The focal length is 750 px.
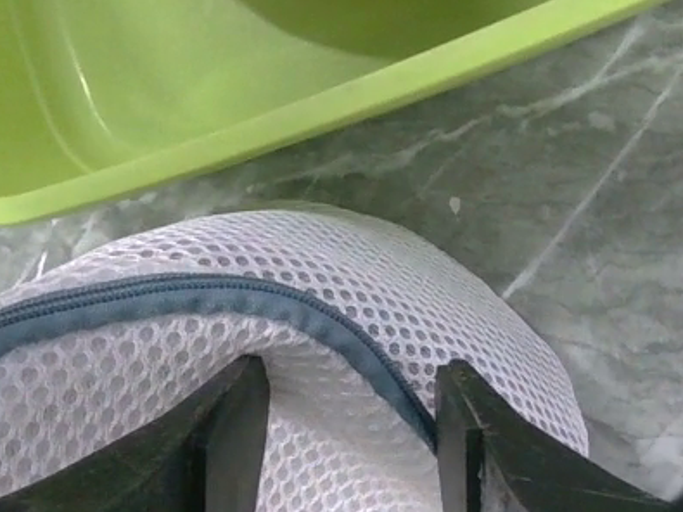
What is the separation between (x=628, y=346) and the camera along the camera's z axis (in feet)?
0.76

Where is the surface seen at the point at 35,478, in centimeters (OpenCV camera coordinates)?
(-5.3, 3.9, 13.2)

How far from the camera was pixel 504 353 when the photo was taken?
0.18 metres

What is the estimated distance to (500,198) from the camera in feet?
0.82

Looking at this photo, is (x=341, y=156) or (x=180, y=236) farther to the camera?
(x=341, y=156)

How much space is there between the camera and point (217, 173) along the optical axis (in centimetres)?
29.1

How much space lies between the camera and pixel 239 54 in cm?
28.6

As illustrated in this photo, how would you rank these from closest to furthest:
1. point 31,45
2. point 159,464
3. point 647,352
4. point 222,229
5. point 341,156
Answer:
point 159,464 → point 222,229 → point 647,352 → point 341,156 → point 31,45

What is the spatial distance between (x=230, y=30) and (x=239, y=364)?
0.19 m

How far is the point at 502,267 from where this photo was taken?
0.818ft

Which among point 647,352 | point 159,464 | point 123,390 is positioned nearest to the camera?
point 159,464

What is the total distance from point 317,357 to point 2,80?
0.21 metres

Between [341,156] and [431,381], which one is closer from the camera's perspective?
[431,381]

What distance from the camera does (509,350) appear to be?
0.19 metres

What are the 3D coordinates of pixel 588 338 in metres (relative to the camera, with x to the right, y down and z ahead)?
(0.080, 0.027, 0.238)

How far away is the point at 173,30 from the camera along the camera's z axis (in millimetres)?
297

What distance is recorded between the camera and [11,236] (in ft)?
1.08

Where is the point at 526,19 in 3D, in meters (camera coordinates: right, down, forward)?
(0.042, -0.053, 0.169)

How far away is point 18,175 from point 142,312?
158mm

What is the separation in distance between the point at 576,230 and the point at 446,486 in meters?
0.14

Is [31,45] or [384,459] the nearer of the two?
[384,459]

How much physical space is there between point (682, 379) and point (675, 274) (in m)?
0.03

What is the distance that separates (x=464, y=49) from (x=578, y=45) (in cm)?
8.6
